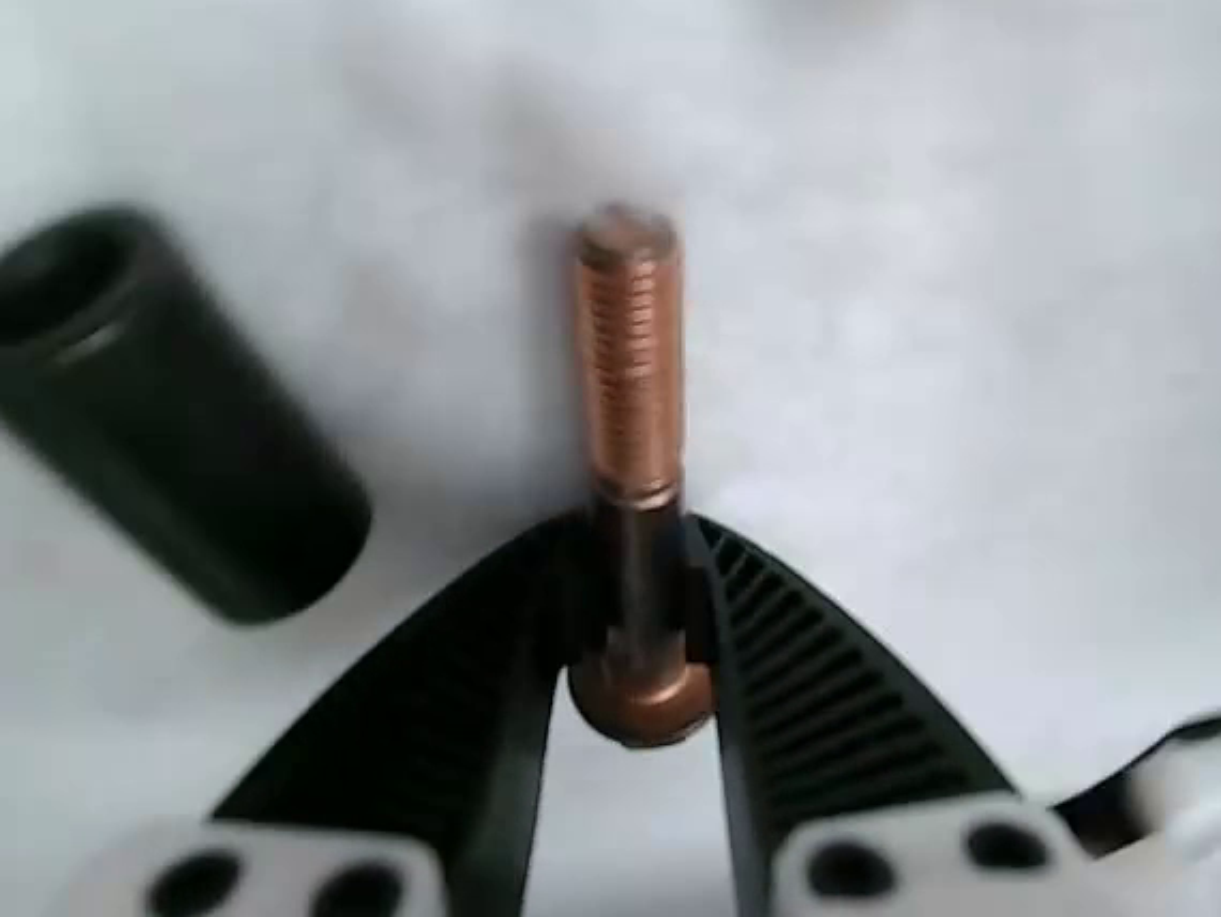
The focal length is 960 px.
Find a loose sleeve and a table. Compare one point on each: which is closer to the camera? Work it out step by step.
Loose sleeve: pixel (174, 416), depth ~ 7.8 cm
Table: pixel (1029, 208), depth ~ 9.9 cm
Comparison: 7.8 < 9.9
Closer: loose sleeve
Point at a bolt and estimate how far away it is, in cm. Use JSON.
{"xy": [628, 350], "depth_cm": 9.4}
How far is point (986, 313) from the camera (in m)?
0.109
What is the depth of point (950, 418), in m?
0.120
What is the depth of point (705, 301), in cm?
9.8
